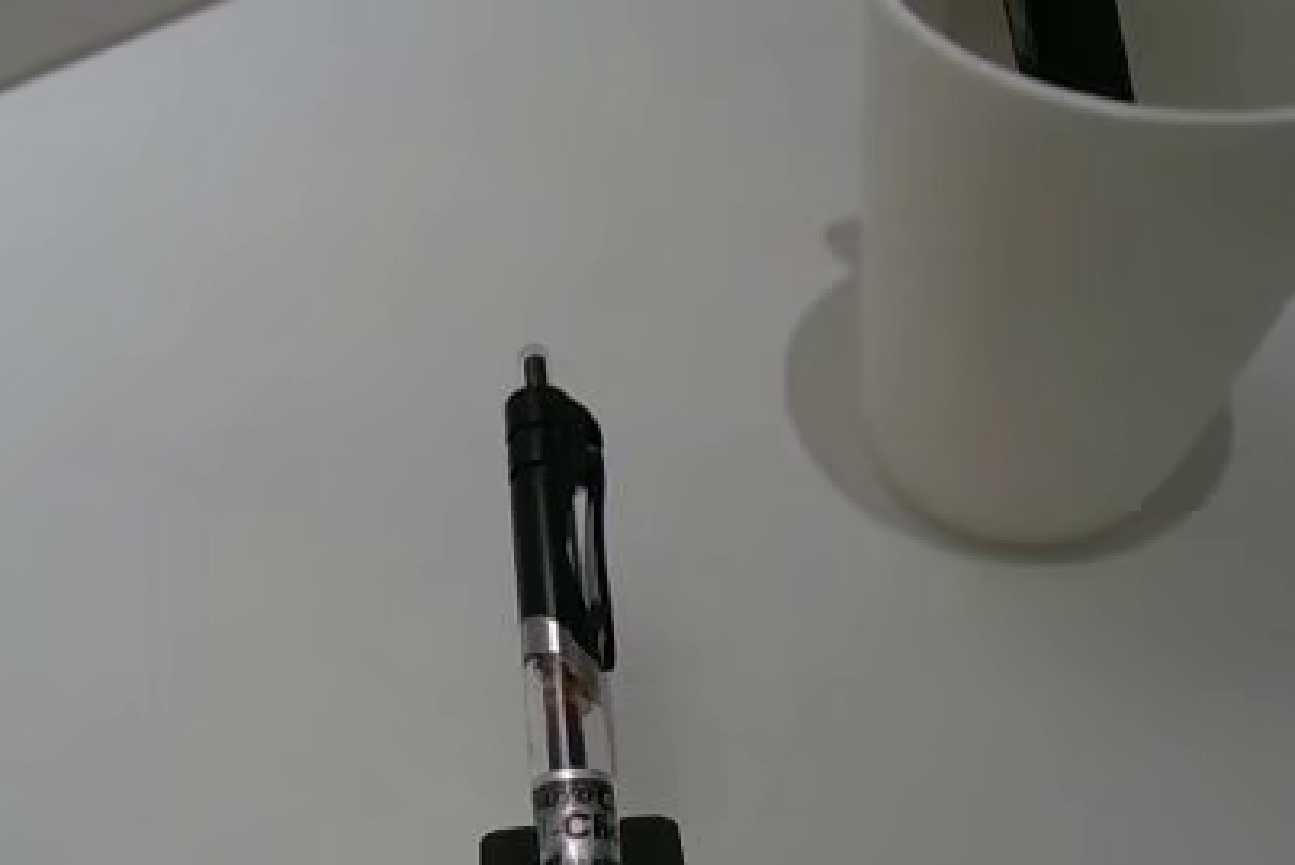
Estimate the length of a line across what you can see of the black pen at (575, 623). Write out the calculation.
True span ≈ 1.3 cm
Edge pixels: (522, 627), (611, 621)
Apparent span = √((611 − 522)² + (627 − 621)²) = 89 px
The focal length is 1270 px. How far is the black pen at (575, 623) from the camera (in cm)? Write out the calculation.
Distance = focal length × true span / apparent span = 1270 × 1.3 / 89 = 18.6 cm
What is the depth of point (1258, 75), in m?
0.213
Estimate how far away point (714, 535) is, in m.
0.265
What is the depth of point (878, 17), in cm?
18.1
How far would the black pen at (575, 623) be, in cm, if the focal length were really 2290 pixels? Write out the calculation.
Distance = focal length × true span / apparent span = 2290 × 1.3 / 89 = 33.4 cm
